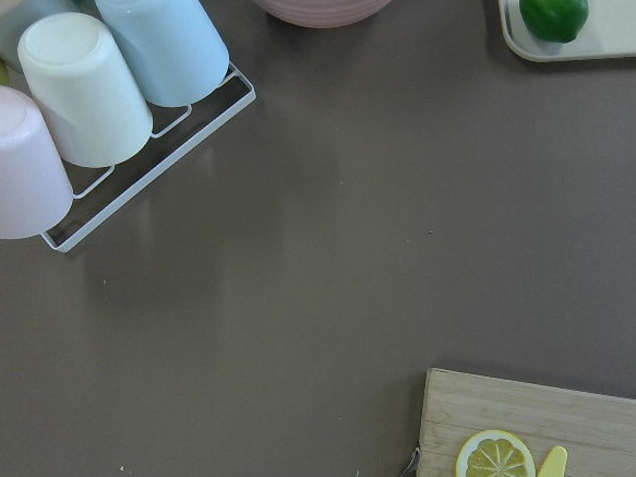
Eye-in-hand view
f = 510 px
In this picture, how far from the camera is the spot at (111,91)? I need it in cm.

about 32.0 cm

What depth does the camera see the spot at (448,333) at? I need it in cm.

about 41.8 cm

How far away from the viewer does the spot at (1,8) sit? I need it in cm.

about 30.4 cm

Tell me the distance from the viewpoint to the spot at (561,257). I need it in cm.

about 43.1 cm

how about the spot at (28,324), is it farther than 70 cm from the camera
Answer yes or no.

no

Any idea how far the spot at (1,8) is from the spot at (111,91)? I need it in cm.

about 7.6 cm

